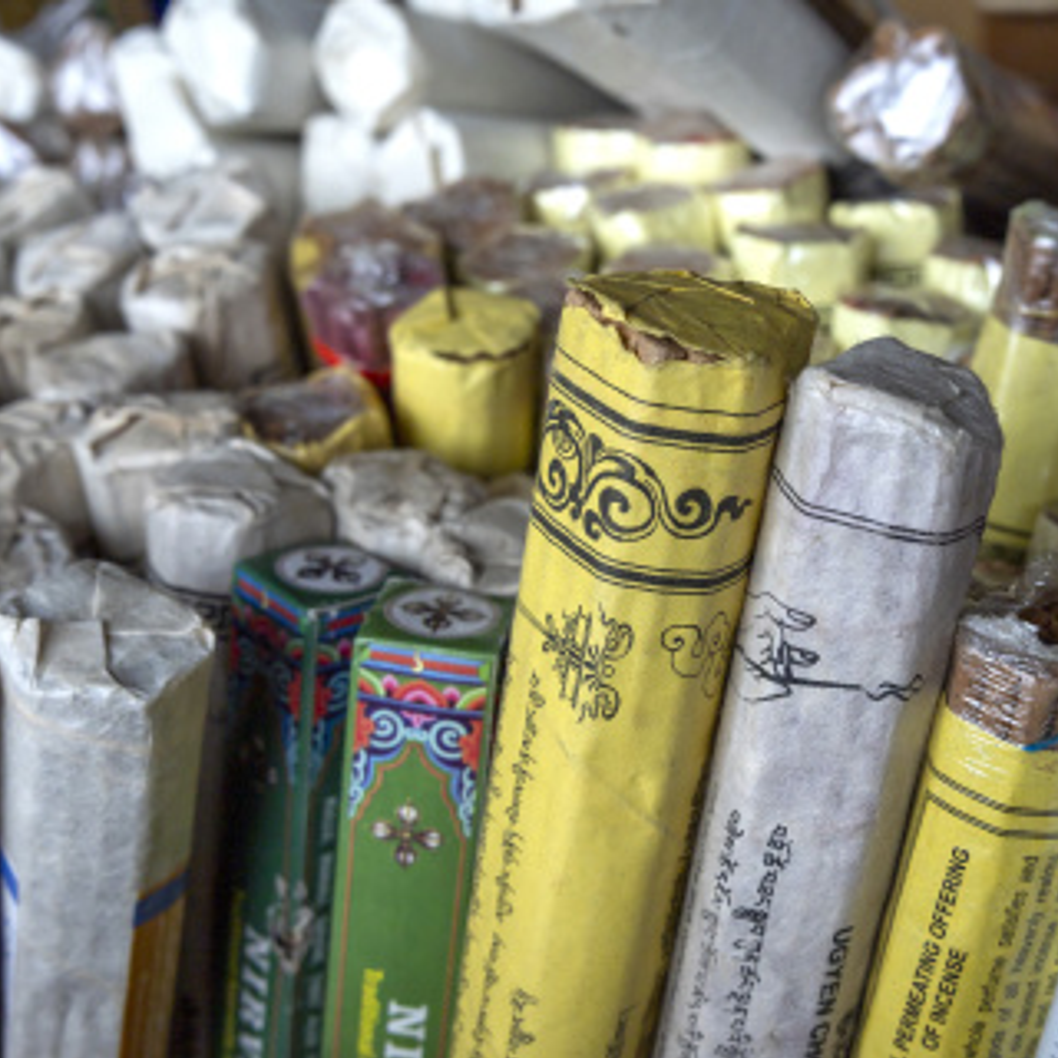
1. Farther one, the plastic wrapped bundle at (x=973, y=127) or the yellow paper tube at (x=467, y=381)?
That's the plastic wrapped bundle.
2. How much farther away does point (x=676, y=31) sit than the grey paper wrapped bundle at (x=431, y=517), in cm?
Roughly 10.2 centimetres.
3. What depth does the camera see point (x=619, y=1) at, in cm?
49.0 centimetres.
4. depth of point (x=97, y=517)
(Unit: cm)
About 42.4 centimetres from the camera.
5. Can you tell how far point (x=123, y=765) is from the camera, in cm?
Depth: 34.7 centimetres.
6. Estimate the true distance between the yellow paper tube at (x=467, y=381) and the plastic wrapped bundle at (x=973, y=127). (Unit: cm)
My estimate is 16.7 centimetres.
